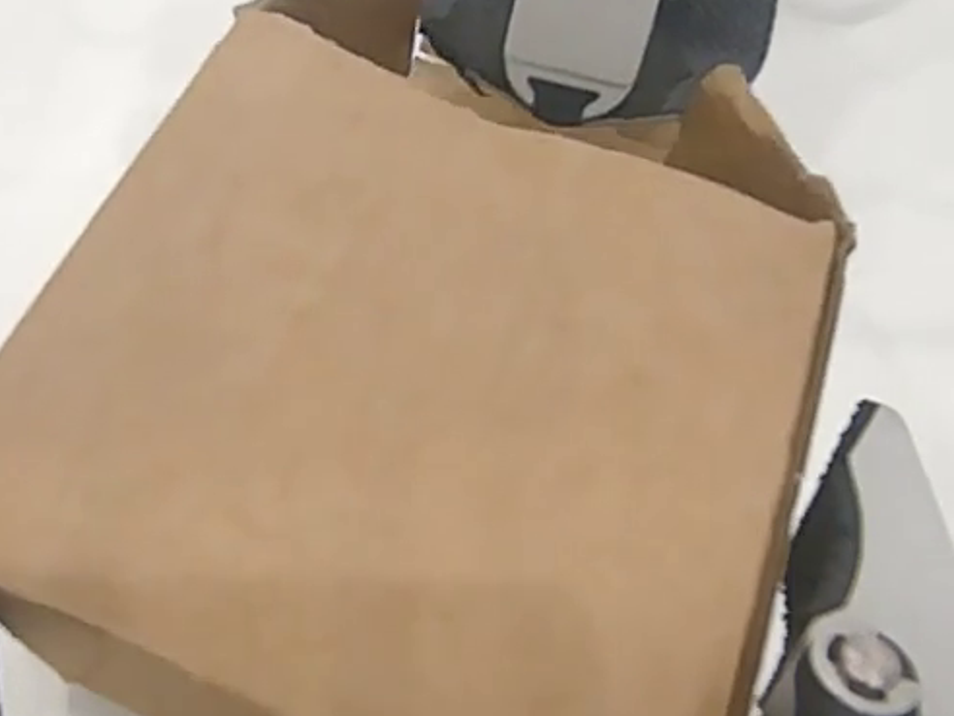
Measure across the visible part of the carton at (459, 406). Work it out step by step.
Physical size: about 8.5 cm
Edges: (78, 239), (785, 549)
Apparent size = sqrt((785 - 78)^2 + (549 - 239)^2) = 772 px
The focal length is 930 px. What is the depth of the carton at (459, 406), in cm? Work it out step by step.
Distance = focal length * physical size / apparent size = 930 * 8.5 / 772 = 10.2 cm
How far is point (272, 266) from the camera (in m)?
0.108
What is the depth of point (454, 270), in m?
0.108
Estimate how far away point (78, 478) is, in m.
0.095
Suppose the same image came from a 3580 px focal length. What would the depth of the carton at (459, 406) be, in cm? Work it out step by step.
Distance = focal length * physical size / apparent size = 3580 * 8.5 / 772 = 39.4 cm
